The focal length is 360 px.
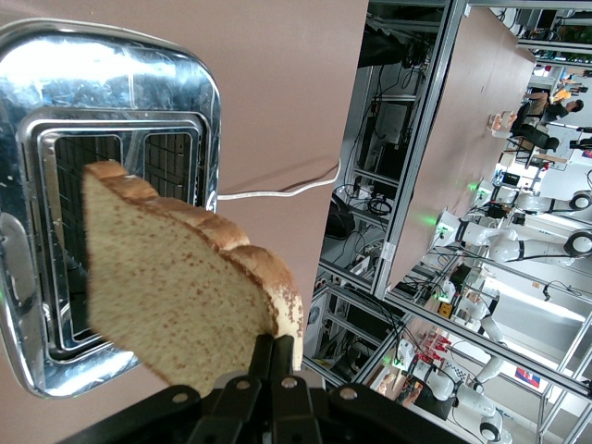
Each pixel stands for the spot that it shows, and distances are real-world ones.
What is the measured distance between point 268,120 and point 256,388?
52.0cm

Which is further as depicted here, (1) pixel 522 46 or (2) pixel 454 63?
(1) pixel 522 46

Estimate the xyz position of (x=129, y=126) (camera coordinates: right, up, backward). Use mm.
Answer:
(-101, 58, -213)

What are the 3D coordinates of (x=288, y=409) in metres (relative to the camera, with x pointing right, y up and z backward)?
(-0.003, -0.052, -0.099)

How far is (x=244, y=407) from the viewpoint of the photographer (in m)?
0.103

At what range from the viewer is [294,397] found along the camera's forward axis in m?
0.108

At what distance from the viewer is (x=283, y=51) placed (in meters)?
0.556

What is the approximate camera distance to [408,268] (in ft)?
5.896

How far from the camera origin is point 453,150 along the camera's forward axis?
1689mm

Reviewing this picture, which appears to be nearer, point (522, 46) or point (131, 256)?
point (131, 256)

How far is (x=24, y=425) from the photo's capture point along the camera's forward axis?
42.7cm

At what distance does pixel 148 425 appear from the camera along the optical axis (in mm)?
96

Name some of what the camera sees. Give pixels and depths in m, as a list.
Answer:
- toaster (120, 120): 0.208 m
- bread (175, 287): 0.184 m

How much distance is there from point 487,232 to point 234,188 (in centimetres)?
172.0

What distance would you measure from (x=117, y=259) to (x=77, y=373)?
11.0 centimetres

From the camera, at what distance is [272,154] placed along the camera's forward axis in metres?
0.623

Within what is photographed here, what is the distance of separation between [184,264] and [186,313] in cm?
2.7
